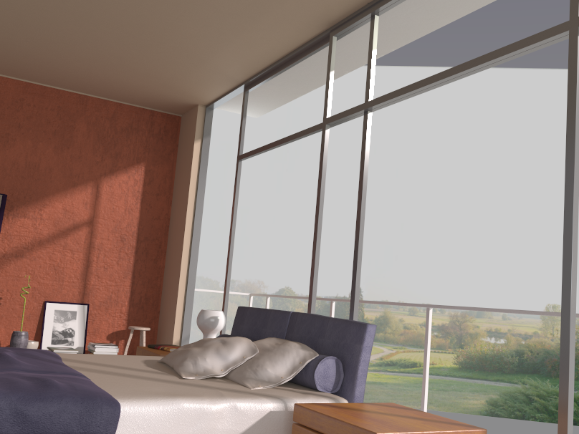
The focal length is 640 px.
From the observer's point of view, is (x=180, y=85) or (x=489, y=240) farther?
(x=489, y=240)

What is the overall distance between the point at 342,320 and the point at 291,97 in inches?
146

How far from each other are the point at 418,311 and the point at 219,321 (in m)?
18.9

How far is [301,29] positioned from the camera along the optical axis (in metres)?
5.03

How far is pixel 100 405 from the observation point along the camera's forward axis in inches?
99.6

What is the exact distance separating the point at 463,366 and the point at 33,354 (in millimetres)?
20613

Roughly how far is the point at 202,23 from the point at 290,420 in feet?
11.0

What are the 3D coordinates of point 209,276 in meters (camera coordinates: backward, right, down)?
(-24.56, -3.07, 2.28)

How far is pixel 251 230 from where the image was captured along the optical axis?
80.4 feet

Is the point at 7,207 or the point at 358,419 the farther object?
the point at 7,207

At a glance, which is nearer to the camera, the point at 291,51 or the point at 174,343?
the point at 291,51

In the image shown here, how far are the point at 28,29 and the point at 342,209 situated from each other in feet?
62.2

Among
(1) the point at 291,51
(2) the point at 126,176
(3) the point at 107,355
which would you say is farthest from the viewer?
(2) the point at 126,176

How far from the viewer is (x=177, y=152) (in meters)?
7.70

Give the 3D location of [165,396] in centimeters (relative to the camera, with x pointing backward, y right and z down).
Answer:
(-275, -53, 77)

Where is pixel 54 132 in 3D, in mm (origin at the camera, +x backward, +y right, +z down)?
(-7054, -2572, -931)

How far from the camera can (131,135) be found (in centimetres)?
745

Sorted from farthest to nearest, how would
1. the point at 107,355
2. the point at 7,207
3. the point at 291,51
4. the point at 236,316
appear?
1. the point at 7,207
2. the point at 291,51
3. the point at 236,316
4. the point at 107,355

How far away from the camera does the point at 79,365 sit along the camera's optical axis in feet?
11.8

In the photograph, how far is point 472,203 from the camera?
2307 cm

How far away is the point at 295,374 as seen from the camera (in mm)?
3304

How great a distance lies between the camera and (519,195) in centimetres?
2280

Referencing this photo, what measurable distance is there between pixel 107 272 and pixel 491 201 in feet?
60.3
